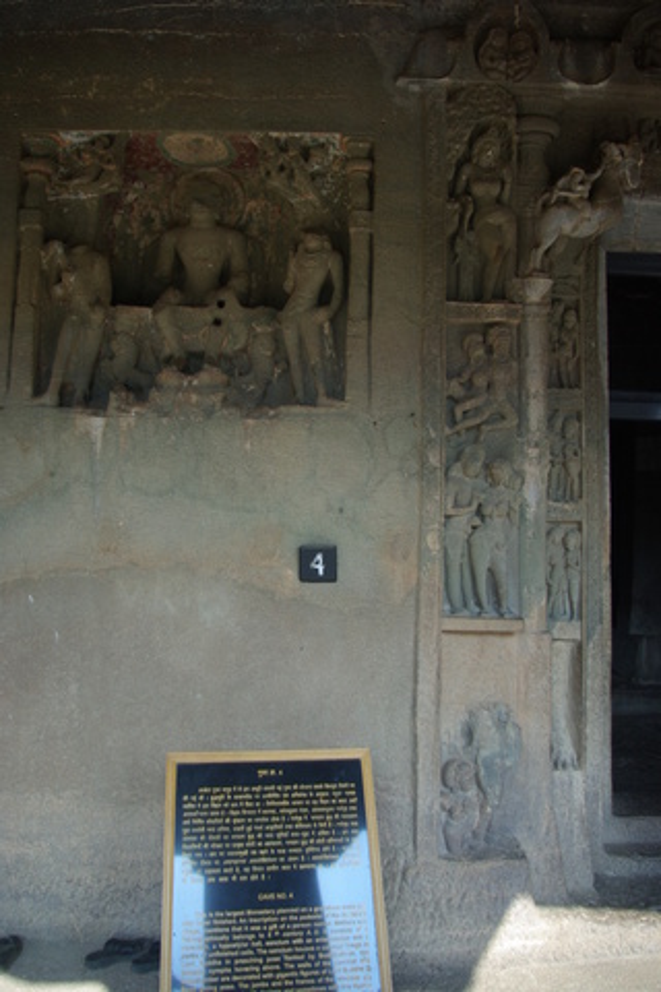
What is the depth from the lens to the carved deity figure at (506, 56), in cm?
356.2
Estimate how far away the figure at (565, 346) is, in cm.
358.1
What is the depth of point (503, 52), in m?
3.512
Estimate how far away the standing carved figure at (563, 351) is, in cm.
358.1
